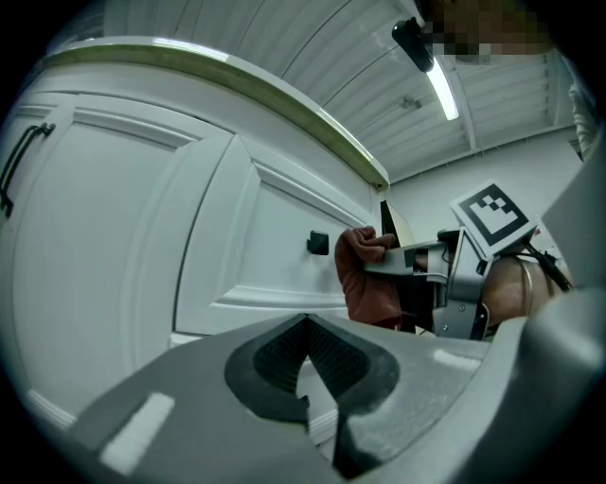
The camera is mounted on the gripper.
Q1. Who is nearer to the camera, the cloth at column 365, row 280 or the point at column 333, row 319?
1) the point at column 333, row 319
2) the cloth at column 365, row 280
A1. 1

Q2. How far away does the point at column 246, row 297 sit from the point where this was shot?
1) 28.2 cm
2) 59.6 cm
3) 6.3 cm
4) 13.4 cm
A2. 4

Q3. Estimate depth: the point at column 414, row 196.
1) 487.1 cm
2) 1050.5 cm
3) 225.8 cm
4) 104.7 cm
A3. 3

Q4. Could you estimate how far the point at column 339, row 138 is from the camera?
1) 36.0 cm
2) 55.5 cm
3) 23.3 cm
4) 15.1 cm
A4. 3

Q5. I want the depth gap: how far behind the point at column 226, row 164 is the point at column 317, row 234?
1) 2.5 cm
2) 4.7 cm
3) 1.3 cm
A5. 2

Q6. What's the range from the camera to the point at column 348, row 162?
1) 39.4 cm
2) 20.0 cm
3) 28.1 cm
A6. 3

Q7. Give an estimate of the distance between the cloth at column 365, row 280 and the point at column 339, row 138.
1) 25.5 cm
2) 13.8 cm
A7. 1

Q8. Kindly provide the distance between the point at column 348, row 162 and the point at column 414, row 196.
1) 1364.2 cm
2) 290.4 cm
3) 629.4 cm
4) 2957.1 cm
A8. 2

